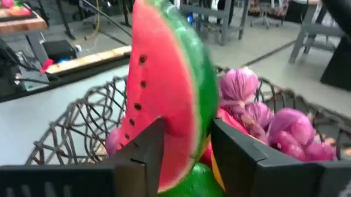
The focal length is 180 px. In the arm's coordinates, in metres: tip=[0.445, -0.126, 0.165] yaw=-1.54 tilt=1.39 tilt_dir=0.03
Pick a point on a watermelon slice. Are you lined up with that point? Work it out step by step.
Watermelon slice: at (165, 104)
Spot straight below the gripper: (191, 127)
Gap right in the image ≈ -0.015 m
Gap up in the image ≈ -0.004 m
Image right, in the arm's axes = (cos(yaw), sin(yaw)) = (cos(-1.54), sin(-1.54)) = (0.031, -1.000)
Image up, in the arm's axes = (-sin(yaw), cos(yaw)) = (1.000, 0.031)
Move = gap right × image right + gap up × image up = -0.015 × (0.031, -1.000) + (-0.004) × (1.000, 0.031) = (-0.004, 0.015) m
Target = tip + move = (0.445, -0.126) + (-0.004, 0.015) = (0.441, -0.111) m
Distance to move = √((-0.004)² + 0.015²) = 0.016 m
Lined up (within 0.02 m)? 0.016 < 0.02, so yes
